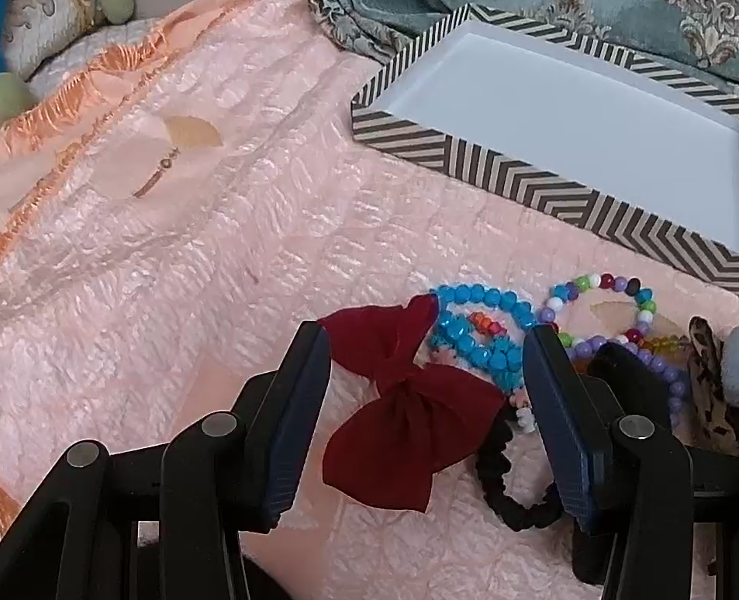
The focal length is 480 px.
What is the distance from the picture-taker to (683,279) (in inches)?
10.49

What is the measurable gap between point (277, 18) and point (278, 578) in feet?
1.69

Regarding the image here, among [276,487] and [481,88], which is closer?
[276,487]

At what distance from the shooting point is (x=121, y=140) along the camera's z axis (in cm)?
35.7

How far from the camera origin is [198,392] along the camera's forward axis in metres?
0.23

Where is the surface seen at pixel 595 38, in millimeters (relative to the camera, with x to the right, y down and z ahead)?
(233, -267, 401)

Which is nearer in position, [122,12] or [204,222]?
[204,222]

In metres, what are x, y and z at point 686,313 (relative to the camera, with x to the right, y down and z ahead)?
(0.195, 0.015, 0.251)

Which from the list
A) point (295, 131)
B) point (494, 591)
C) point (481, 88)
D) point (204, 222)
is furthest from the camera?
point (481, 88)

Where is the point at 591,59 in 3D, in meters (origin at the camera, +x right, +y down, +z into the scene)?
(0.217, -0.234, 0.391)

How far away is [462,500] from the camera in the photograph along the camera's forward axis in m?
0.20

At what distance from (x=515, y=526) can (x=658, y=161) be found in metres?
0.31

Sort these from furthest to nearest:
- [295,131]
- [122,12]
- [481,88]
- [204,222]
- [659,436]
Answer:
[122,12], [481,88], [295,131], [204,222], [659,436]

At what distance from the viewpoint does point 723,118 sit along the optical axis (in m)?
0.34

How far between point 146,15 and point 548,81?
0.63m

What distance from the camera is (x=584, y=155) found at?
0.33 m

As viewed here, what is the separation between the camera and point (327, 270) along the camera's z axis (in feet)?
0.90

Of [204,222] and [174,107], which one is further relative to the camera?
[174,107]

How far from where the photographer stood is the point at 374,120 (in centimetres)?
31.9

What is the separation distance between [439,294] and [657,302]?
0.14 m

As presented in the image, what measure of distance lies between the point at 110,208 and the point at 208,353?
0.15 meters

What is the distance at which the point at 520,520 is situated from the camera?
182mm

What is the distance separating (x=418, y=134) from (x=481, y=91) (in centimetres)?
11.9
